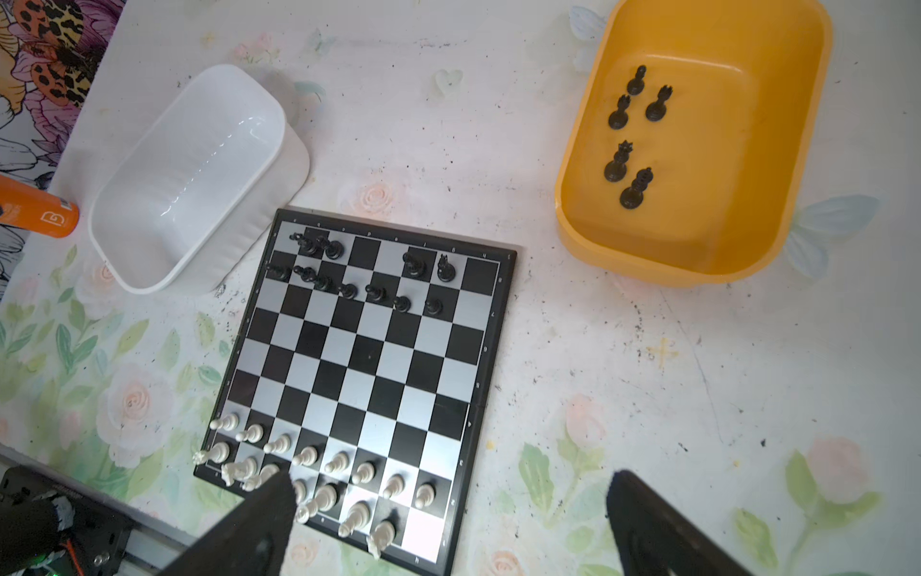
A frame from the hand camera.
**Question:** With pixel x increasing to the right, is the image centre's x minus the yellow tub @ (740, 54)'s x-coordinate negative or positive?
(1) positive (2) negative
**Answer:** 2

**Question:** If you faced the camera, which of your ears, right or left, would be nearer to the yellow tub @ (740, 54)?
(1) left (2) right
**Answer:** 1

